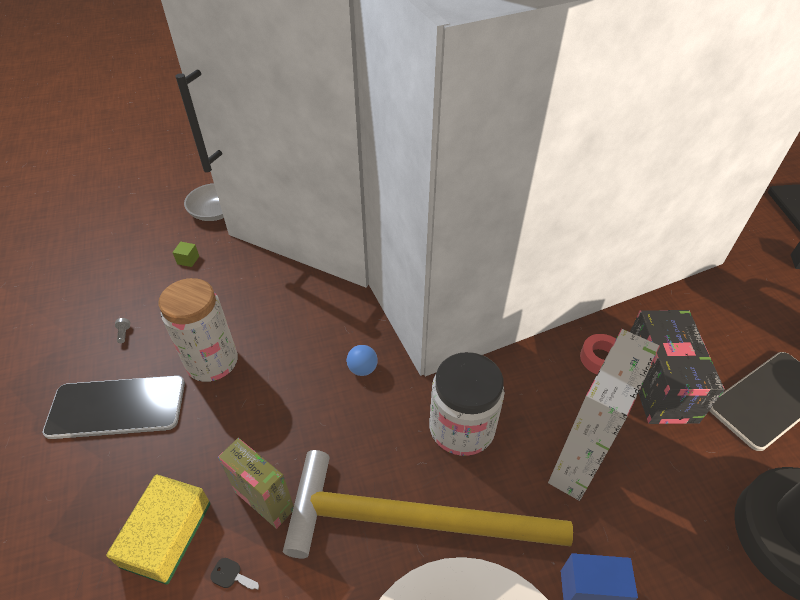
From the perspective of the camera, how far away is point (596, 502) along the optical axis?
656 mm

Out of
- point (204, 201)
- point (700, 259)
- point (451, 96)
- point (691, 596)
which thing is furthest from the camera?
point (204, 201)

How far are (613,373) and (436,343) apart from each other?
0.765 feet

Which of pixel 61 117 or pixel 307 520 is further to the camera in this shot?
pixel 61 117

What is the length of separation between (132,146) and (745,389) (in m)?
1.089

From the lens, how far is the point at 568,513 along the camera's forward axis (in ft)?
2.125

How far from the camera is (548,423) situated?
72.2cm

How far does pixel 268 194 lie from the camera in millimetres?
826

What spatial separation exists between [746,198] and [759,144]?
3.93 inches

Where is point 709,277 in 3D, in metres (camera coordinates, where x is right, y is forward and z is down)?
(0.466, 0.887, -0.034)

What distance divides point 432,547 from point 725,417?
0.393 metres

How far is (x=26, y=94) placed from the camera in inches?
48.75

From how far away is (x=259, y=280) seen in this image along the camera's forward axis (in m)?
0.882

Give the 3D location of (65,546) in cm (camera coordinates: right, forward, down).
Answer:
(-35.4, 62.4, 26.1)

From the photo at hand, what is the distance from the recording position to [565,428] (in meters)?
0.717

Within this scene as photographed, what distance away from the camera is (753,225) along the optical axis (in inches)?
38.01

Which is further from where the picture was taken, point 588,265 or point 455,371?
point 588,265
